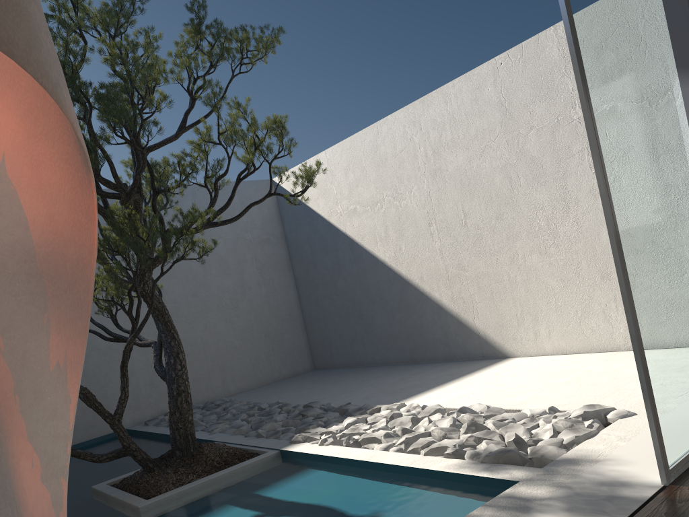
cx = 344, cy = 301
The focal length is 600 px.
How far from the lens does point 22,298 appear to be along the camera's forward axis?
321 millimetres

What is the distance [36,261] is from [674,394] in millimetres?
2578

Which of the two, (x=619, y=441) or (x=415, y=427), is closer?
(x=619, y=441)

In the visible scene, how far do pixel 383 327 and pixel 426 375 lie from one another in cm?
141

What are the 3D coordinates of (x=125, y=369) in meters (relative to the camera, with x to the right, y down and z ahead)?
(-1.42, 0.44, 3.85)

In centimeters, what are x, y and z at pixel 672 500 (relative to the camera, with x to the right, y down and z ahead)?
(116, 70, 210)

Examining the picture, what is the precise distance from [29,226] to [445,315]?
6.19 m

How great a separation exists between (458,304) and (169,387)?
10.7ft

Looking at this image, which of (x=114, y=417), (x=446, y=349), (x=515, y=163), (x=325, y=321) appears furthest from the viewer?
(x=325, y=321)

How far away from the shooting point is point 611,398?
3597 millimetres

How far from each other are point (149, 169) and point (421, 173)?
3333mm

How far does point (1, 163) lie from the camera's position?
0.31 m

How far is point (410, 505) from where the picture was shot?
272 centimetres

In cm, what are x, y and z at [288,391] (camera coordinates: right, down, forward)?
(-65, 103, 686)

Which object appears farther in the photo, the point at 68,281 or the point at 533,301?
the point at 533,301

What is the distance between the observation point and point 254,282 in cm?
801

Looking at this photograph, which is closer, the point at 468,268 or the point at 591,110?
the point at 591,110

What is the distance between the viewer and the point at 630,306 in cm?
223

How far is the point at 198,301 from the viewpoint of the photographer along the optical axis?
748 cm

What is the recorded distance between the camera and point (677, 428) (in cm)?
237

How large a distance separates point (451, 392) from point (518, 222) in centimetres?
177

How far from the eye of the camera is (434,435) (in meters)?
3.55

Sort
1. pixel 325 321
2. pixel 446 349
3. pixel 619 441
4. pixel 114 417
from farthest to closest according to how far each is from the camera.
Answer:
pixel 325 321, pixel 446 349, pixel 114 417, pixel 619 441
